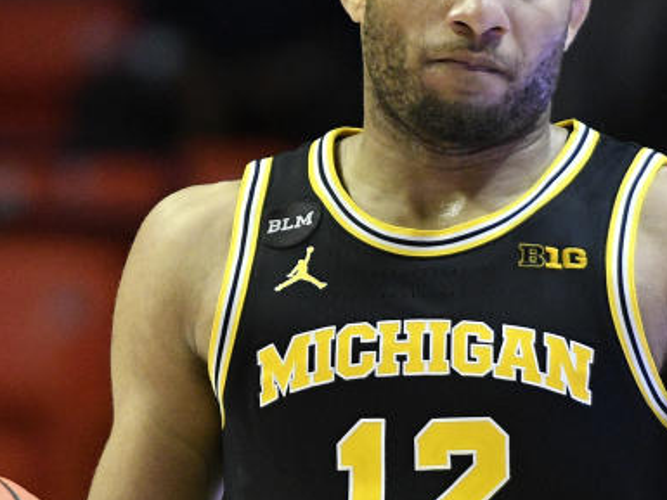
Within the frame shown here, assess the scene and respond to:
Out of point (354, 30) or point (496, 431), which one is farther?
point (354, 30)

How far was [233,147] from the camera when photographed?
17014mm

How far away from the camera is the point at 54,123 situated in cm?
1937

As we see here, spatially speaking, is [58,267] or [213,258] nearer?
[213,258]

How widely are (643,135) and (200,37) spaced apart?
5.96 feet

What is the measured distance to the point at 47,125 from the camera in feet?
63.6

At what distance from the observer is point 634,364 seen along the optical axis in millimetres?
6017

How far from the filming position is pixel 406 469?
601 cm

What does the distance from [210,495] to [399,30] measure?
0.91 meters

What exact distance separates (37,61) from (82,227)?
274 centimetres

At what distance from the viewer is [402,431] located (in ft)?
19.8

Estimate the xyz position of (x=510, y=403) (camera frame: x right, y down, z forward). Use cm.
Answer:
(23, 21, 598)

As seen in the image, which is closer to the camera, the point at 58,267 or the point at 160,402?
the point at 160,402

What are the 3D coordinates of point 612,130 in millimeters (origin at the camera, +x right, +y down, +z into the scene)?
(1086, -466, 17510)

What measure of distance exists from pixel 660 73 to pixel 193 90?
81.2 inches

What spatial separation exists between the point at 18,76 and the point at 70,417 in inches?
158

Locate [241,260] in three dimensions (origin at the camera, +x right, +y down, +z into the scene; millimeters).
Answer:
(-130, 15, 6370)

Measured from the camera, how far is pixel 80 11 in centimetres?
1958

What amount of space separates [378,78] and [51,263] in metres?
9.65

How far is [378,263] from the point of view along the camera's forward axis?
20.4ft

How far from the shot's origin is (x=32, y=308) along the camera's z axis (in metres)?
15.8
